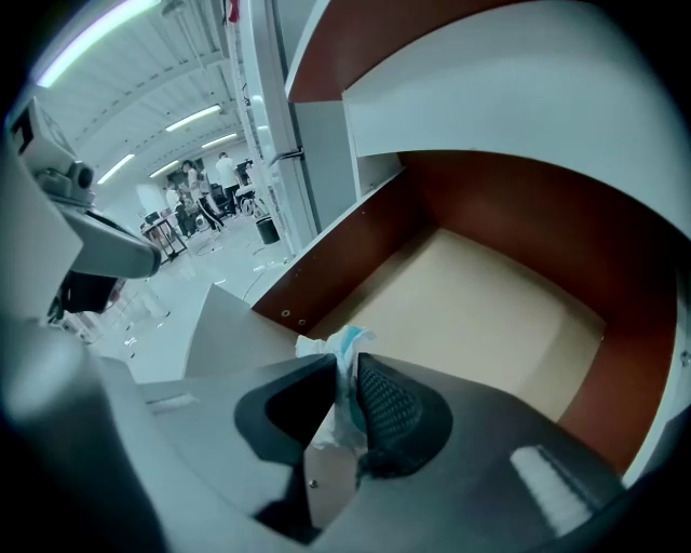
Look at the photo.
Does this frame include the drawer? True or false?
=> true
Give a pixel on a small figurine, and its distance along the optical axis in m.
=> I'd need a view that shows the small figurine, and this one doesn't.
